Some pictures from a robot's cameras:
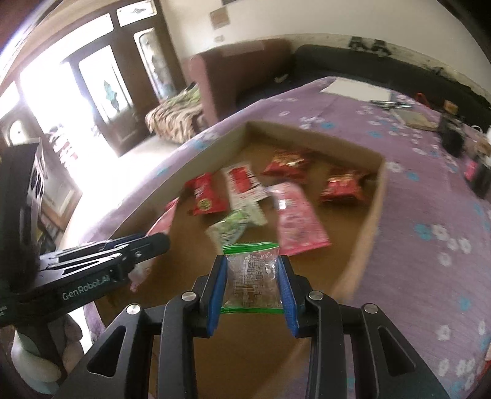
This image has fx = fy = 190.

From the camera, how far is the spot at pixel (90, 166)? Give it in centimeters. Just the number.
207.5
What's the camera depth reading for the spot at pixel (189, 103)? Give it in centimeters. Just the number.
175.1
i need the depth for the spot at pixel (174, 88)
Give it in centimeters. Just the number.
247.5
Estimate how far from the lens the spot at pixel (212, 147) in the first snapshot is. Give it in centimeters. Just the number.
23.9
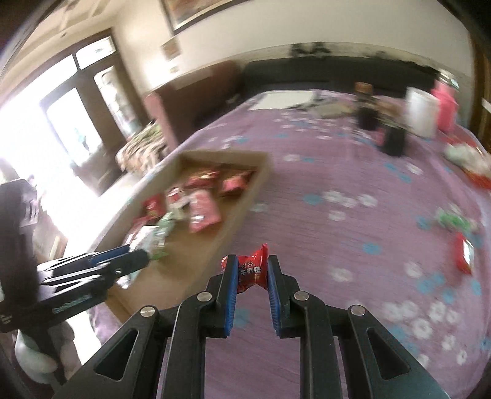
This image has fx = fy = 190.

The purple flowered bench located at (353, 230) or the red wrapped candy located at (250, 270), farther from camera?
purple flowered bench
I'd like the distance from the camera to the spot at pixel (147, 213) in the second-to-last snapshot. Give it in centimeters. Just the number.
19.6
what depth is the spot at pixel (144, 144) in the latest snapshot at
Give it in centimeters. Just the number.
183.7
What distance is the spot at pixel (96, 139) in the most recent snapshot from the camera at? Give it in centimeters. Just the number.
200.8
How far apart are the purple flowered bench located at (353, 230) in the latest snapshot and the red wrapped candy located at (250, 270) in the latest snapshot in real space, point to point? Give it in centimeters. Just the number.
15.0
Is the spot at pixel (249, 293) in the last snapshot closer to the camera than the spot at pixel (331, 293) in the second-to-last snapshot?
nope
